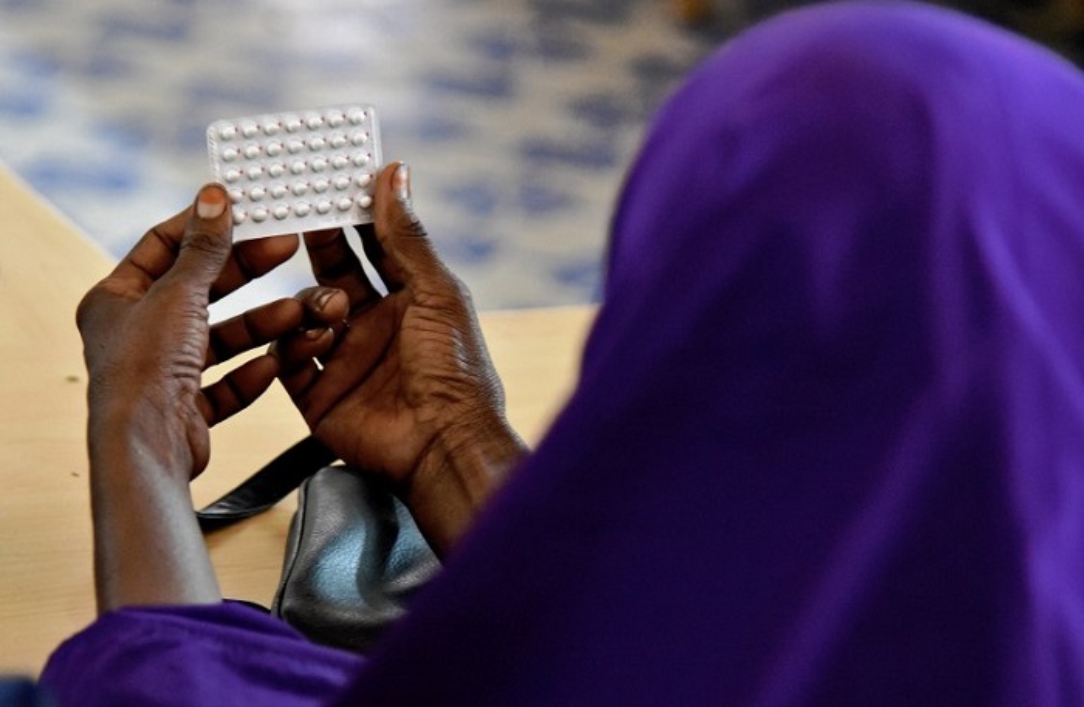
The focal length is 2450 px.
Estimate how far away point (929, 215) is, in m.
0.89
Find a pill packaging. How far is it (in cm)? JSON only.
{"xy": [296, 169], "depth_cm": 129.6}
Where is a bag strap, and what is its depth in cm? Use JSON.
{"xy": [267, 484], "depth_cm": 136.1}
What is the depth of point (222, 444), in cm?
139.7
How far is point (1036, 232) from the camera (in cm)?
90.5
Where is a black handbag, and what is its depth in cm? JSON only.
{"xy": [333, 545], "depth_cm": 128.1}
